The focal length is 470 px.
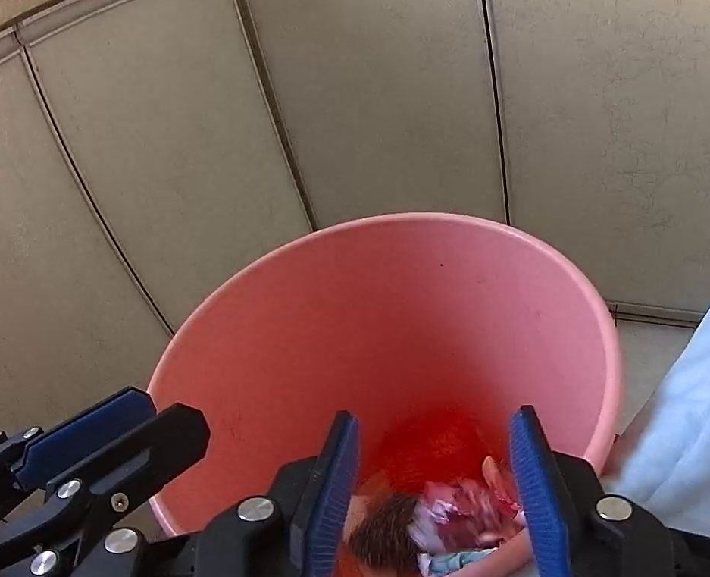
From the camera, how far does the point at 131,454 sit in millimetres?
115

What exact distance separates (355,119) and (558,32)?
34.6 centimetres

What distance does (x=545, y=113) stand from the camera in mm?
564

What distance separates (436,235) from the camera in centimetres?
27.8

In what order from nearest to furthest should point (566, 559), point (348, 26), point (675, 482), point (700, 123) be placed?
1. point (566, 559)
2. point (675, 482)
3. point (700, 123)
4. point (348, 26)

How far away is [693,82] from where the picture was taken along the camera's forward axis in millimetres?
425

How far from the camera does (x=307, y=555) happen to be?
0.07 meters

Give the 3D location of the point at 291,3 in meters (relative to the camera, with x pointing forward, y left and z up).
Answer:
(0.618, 0.114, 0.433)

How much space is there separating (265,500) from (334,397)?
0.24 metres

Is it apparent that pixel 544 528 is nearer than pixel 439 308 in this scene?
Yes

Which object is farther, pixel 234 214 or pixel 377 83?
pixel 234 214

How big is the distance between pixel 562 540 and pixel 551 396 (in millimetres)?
193

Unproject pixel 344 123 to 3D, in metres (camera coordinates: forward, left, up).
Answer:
(0.731, 0.023, 0.269)

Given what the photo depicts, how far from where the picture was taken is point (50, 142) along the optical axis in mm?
443

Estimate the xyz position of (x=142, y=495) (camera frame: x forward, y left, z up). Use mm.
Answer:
(110, 60, -55)

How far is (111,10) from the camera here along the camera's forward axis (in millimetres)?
463

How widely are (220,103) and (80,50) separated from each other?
258 mm

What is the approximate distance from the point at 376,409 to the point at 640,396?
20.44 inches

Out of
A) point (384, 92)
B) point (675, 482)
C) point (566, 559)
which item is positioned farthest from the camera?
point (384, 92)

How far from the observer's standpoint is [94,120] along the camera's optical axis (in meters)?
0.49

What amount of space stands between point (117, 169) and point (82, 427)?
48.8cm

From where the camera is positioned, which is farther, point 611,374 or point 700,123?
point 700,123

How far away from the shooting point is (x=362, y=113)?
70.2 cm
